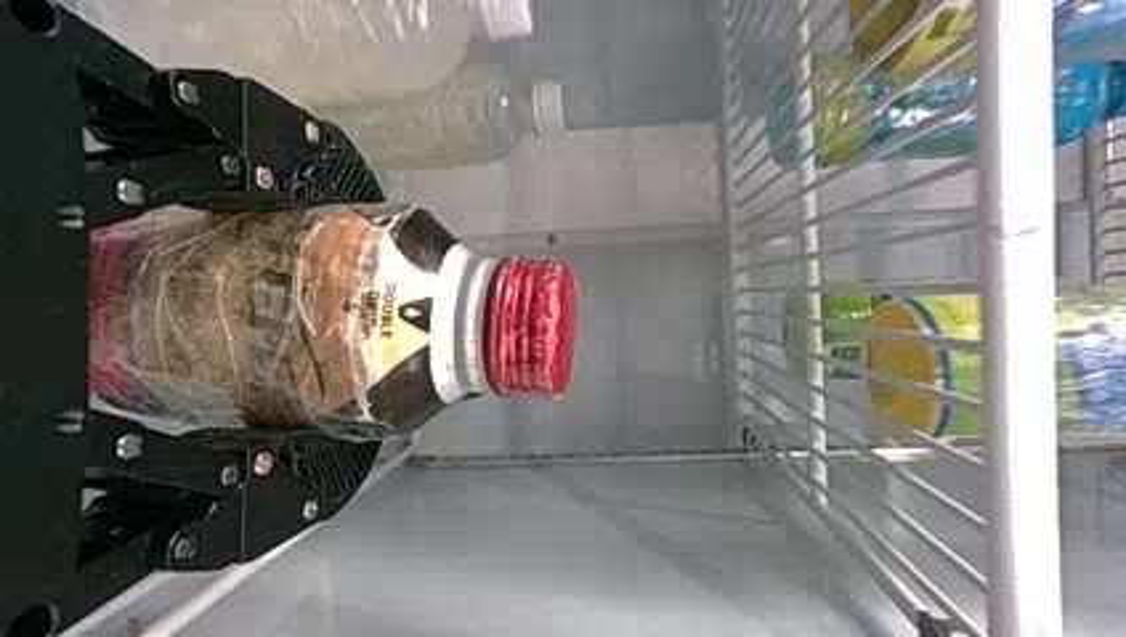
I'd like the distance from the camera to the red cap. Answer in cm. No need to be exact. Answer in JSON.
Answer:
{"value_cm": 15}
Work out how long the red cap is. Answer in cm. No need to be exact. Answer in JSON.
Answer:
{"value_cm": 4}
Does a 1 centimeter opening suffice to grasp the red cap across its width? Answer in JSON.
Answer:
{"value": false}
